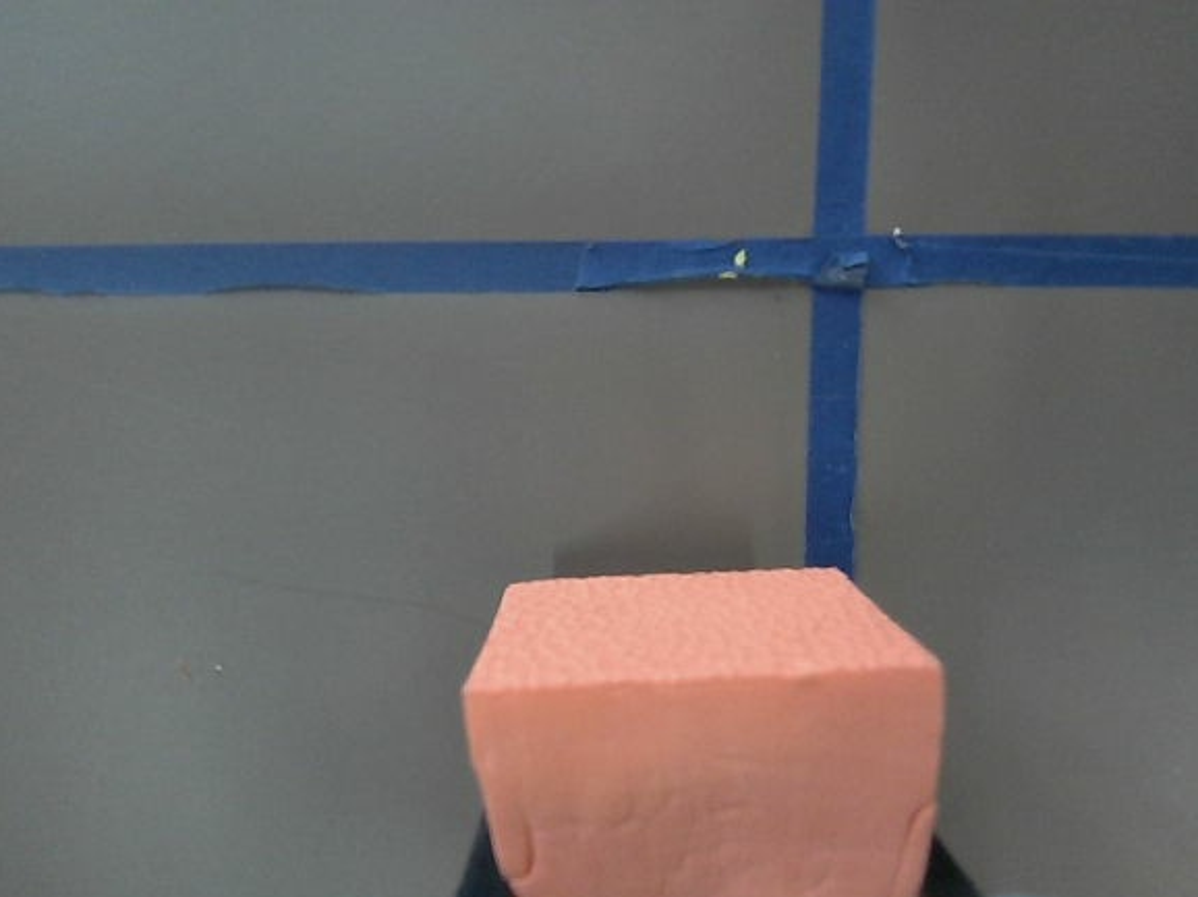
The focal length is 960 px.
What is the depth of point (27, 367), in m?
0.190
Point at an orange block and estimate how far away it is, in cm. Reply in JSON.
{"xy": [707, 746], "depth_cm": 12.0}
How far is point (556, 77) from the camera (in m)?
0.183
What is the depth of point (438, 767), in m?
0.193
